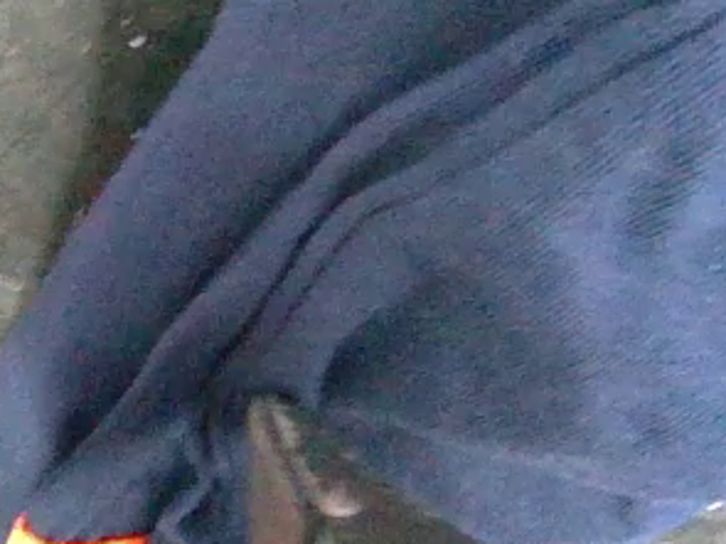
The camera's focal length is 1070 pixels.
- closest to lens, the spot at pixel (x=478, y=87) or the spot at pixel (x=94, y=244): spot at pixel (x=478, y=87)
- the spot at pixel (x=333, y=500) distance from lens (centimeters): 10.3
- the spot at pixel (x=129, y=126) camera distance (centimeters): 14.6
- the spot at pixel (x=348, y=365) depth value (centimeters): 13.7
- distance from the spot at pixel (x=348, y=365) to the spot at pixel (x=129, y=126) (centimeters): 4.5
- the spot at pixel (x=45, y=466) depth (centimeters): 15.5
